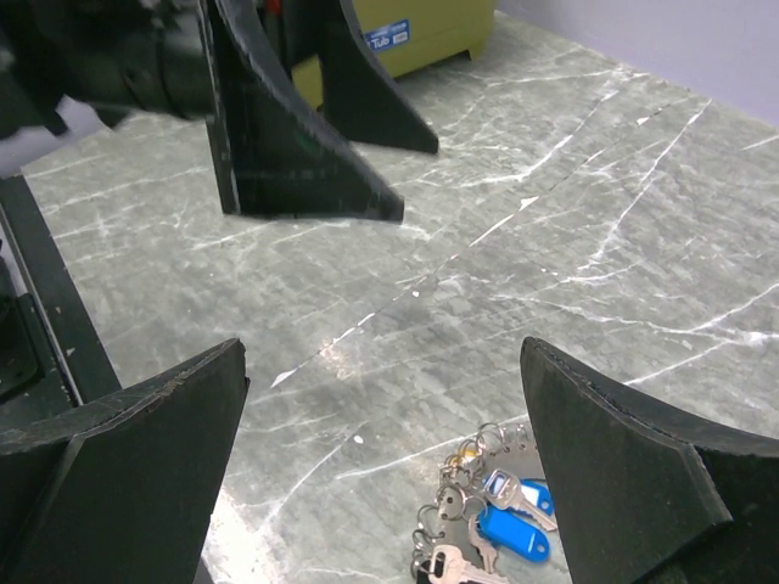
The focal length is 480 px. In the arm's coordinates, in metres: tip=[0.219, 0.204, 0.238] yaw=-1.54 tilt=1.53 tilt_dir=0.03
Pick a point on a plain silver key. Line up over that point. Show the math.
Plain silver key: at (447, 562)
Where the gripper would land: (427, 517)
Gap right in the image ≈ 0.013 m
Gap up in the image ≈ -0.030 m
Image right, in the arm's axes = (cos(yaw), sin(yaw)) = (cos(-1.54), sin(-1.54)) = (0.031, -1.000)
Image up, in the arm's axes = (-sin(yaw), cos(yaw)) = (1.000, 0.031)
Move = gap right × image right + gap up × image up = 0.013 × (0.031, -1.000) + (-0.030) × (1.000, 0.031) = (-0.030, -0.014) m
New position = tip + move = (0.219, 0.204) + (-0.030, -0.014) = (0.189, 0.190) m
Distance to move = √((-0.030)² + (-0.014)²) = 0.033 m
Lined up already (within 0.02 m)? 0.033 ≥ 0.02, so no
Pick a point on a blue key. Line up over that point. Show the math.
Blue key: at (502, 528)
Where the gripper would land: (427, 517)
Gap right in the image ≈ 0.050 m
Gap up in the image ≈ -0.010 m
Image right, in the arm's axes = (cos(yaw), sin(yaw)) = (cos(-1.54), sin(-1.54)) = (0.031, -1.000)
Image up, in the arm's axes = (-sin(yaw), cos(yaw)) = (1.000, 0.031)
Move = gap right × image right + gap up × image up = 0.050 × (0.031, -1.000) + (-0.010) × (1.000, 0.031) = (-0.008, -0.050) m
New position = tip + move = (0.219, 0.204) + (-0.008, -0.050) = (0.211, 0.154) m
Distance to move = √((-0.008)² + (-0.050)²) = 0.051 m
Lined up already (within 0.02 m)? 0.051 ≥ 0.02, so no
